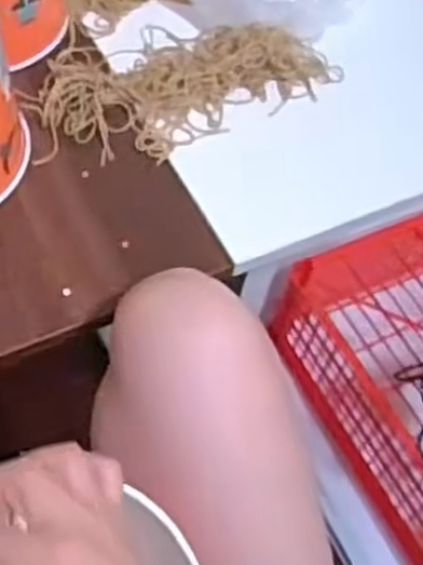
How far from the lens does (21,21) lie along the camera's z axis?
2.200 ft

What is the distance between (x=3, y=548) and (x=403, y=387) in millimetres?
624

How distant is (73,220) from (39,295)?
6.9cm

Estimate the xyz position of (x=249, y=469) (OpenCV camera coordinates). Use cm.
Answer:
(2.2, 11.0, 51.6)

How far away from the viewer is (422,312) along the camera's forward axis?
0.986 metres

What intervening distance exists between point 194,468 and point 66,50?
0.405 meters

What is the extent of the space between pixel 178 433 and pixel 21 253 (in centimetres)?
20.1

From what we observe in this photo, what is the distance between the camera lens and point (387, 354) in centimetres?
94.4

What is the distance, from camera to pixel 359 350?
946 mm

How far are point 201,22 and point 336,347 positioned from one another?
409 millimetres

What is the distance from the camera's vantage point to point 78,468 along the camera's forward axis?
0.401 metres

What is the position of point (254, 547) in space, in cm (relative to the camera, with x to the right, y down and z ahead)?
(2.4, 15.2, 50.5)

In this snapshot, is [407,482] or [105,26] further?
[407,482]

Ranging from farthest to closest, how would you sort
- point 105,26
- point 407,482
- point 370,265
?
point 370,265 > point 407,482 > point 105,26

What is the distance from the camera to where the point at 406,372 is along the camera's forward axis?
0.898m

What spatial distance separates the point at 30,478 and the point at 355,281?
700 millimetres

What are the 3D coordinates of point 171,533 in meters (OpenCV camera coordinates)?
(-0.023, 0.134, 0.466)

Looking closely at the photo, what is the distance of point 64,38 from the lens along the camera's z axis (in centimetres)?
73.1

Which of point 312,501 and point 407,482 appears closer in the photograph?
point 312,501

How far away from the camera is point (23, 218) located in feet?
2.056

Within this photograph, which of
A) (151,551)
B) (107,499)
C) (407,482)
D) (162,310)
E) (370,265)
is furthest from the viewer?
(370,265)

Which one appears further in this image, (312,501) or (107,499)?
(312,501)

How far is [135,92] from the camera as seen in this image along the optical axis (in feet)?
2.269
